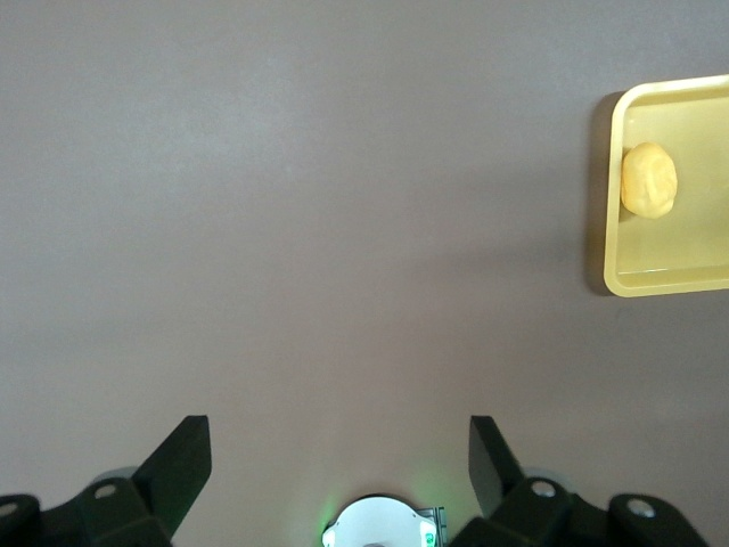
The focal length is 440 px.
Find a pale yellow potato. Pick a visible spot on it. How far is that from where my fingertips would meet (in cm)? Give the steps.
Where the fingertips would meet: pixel (340, 445), depth ≈ 16.4 cm
Pale yellow potato: pixel (649, 185), depth ≈ 52.0 cm
Ahead = object depth - fingertip depth = 52.0 - 16.4 = 35.6 cm
Right of the fingertips ≈ 34.5 cm
Down from the fingertips ≈ -17.3 cm
Straight-line distance = sqrt(ahead^2 + right^2 + down^2) = sqrt(35.6^2 + 34.5^2 + (-17.3)^2) = 52.5 cm
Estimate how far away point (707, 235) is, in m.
0.57
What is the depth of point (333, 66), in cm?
53.7
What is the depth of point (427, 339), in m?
0.63
